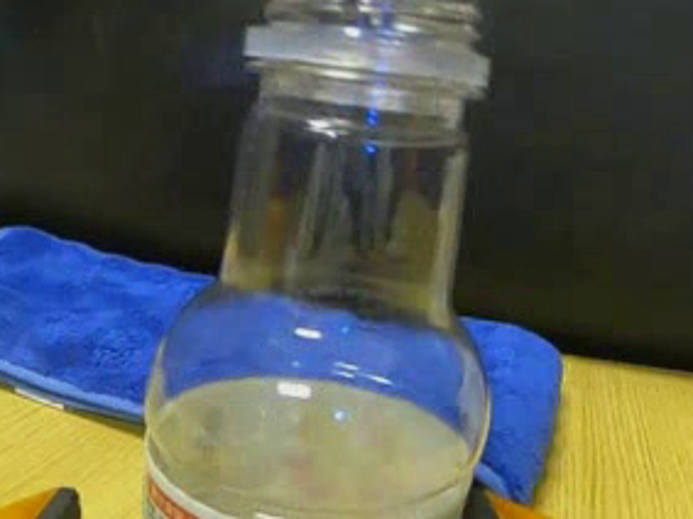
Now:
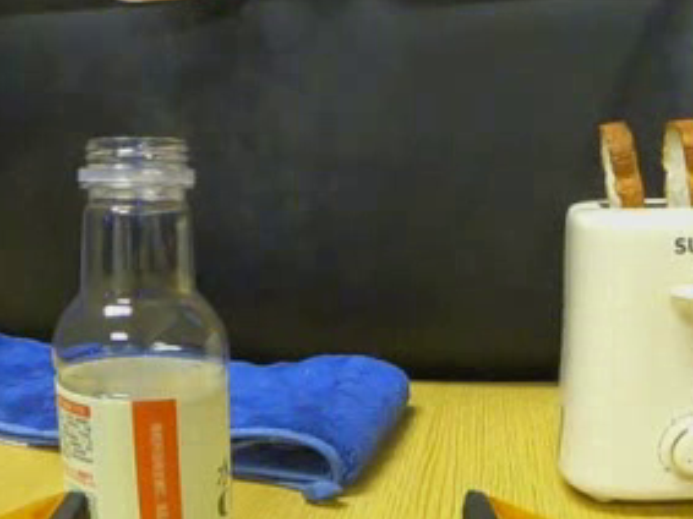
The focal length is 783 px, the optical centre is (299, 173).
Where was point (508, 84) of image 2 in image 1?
out of view
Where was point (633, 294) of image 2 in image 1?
out of view
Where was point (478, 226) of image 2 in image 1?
[672, 172]
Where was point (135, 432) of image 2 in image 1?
out of view
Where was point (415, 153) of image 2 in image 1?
[613, 72]
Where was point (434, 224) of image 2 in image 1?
[620, 165]
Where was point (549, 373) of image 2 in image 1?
out of view
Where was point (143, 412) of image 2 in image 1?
out of view
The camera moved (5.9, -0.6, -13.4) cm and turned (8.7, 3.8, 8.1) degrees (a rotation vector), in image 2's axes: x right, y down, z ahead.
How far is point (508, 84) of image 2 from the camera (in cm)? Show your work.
In image 1: out of view, so can't triangulate
Depth: about 55.0 cm
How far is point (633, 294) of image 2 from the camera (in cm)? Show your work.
In image 1: out of view, so can't triangulate
Depth: about 32.3 cm
